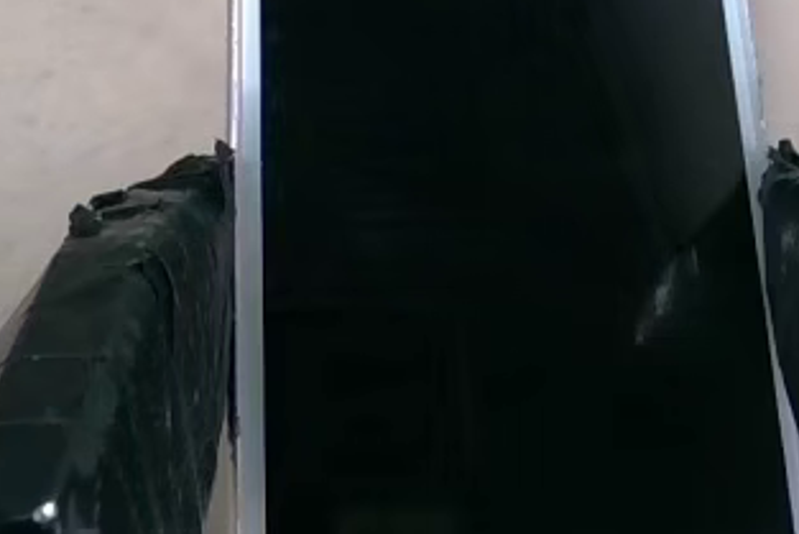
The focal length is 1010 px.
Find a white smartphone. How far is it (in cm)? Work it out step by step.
Location: (499, 149)
Edge pixels: (230, 123), (758, 117)
Size in the image = √((758 - 230)² + (123 - 117)²) = 528 px
Real size ≈ 5.5 cm
Distance from the camera = focal length · real size / size in the image = 1010 · 5.5 / 528 = 10.5 cm
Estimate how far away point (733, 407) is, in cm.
9.5
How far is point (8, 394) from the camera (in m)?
0.061
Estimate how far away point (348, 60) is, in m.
0.104
